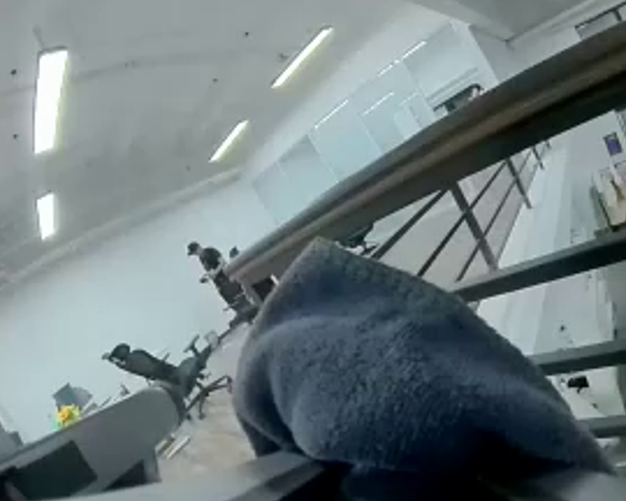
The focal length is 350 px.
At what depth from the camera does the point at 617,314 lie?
4.33 m

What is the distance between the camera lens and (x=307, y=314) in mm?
107

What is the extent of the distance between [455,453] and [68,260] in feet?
23.37

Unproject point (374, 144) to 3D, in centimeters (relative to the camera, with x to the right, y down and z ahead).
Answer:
(103.4, -186.3, 597.8)

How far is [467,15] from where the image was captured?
3.65 meters

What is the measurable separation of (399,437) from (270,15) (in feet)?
19.04

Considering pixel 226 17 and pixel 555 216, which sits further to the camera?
pixel 226 17

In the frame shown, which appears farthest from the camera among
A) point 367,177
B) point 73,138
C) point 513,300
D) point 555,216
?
point 73,138

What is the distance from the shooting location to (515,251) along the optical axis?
7.187 feet

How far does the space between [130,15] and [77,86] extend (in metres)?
1.15

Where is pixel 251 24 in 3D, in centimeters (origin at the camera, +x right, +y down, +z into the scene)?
(-97.7, -323.0, 468.5)

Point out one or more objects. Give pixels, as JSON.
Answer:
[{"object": "dark blue cloth", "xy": [381, 374]}]

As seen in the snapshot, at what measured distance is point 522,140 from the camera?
1.300ft

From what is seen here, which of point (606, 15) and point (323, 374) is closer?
point (323, 374)

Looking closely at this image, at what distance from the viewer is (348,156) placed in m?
6.38

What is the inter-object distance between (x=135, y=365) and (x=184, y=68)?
13.219ft

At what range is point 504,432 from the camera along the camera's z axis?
7.6 cm

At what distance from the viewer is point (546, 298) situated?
5.004 feet
